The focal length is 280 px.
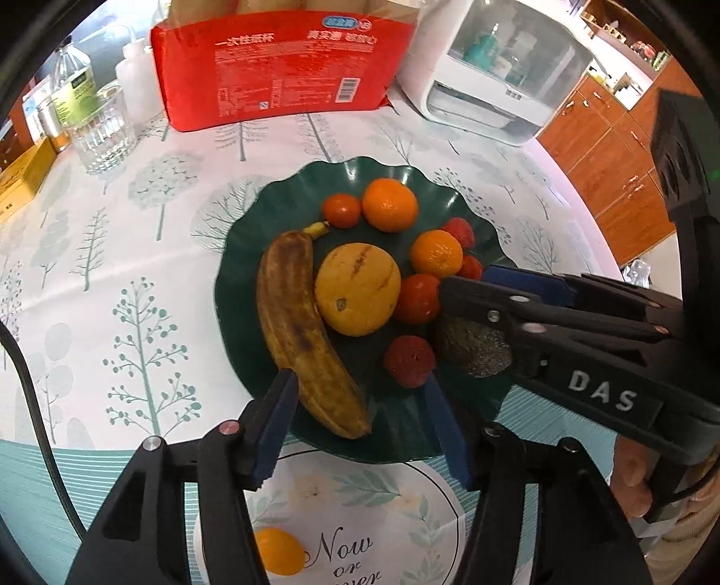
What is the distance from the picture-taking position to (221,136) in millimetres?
238

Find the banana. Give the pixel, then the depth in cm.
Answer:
(296,328), 14.4 cm

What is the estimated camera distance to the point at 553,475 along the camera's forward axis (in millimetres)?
56

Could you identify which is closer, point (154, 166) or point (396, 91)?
point (154, 166)

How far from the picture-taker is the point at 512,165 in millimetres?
347

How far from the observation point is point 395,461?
0.144 m

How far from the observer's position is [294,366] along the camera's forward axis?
0.140m

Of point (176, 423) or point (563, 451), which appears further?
point (176, 423)

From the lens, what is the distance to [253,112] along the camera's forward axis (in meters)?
0.244

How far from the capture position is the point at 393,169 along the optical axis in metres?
0.230

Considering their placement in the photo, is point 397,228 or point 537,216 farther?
point 537,216

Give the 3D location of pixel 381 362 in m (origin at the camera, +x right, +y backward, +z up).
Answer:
(0.016, -0.184, -0.039)

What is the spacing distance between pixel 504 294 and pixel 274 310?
11.5 centimetres

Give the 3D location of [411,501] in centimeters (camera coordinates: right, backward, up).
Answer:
(3.8, -15.7, -14.0)

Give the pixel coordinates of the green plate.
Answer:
(251, 251)

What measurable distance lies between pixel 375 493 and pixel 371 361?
0.094 meters

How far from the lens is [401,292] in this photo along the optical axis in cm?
18.0

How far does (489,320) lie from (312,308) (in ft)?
0.307

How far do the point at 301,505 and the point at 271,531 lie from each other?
28mm

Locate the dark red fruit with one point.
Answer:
[409, 361]
